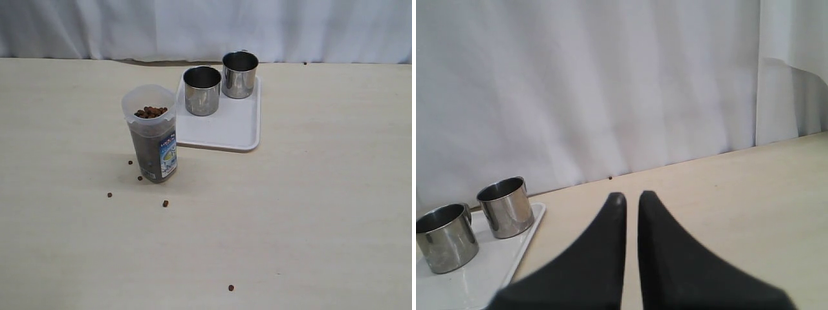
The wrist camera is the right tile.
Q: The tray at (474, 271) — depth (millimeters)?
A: 512 millimeters
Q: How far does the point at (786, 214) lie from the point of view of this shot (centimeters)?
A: 50.1 centimeters
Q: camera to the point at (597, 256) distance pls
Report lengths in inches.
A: 2.8 inches
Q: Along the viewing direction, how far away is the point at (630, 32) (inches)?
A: 24.9 inches
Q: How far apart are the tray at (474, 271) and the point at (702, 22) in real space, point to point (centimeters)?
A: 61.2 centimeters
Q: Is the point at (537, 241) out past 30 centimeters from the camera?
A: Yes
